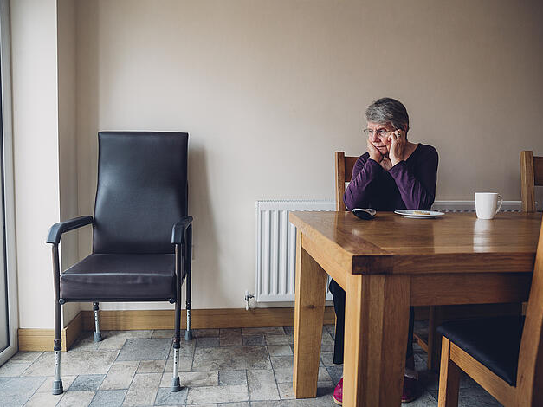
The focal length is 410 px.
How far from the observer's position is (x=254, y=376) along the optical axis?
73.0 inches

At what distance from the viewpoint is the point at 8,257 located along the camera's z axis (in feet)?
6.59

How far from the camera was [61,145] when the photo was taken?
81.8 inches

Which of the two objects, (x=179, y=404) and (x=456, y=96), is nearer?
(x=179, y=404)

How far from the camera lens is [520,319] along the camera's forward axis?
120 centimetres

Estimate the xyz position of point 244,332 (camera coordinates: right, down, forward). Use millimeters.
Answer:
(-155, 748, 2365)

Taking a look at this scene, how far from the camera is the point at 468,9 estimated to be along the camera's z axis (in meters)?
2.49

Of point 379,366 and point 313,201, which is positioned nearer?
point 379,366

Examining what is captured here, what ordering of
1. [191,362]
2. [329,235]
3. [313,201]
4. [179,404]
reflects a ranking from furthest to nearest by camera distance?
1. [313,201]
2. [191,362]
3. [179,404]
4. [329,235]

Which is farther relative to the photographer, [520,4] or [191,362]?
[520,4]

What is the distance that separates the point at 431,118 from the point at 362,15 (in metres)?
0.75

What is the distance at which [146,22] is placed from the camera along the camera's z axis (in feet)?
7.48

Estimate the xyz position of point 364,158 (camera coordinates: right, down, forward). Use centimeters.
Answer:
(45, -22, 199)

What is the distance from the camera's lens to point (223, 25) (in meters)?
2.32

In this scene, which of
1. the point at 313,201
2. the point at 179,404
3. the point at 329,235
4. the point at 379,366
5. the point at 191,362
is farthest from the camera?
the point at 313,201

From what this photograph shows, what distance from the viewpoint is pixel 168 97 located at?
2.32m

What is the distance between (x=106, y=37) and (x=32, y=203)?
98cm

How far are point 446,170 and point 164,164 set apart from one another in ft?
5.58

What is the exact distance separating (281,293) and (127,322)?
0.90 meters

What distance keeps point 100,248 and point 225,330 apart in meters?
0.85

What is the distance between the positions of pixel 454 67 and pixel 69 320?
2.65 meters

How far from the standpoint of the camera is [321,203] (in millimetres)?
2354

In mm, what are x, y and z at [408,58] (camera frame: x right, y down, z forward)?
(829, -879, 2468)
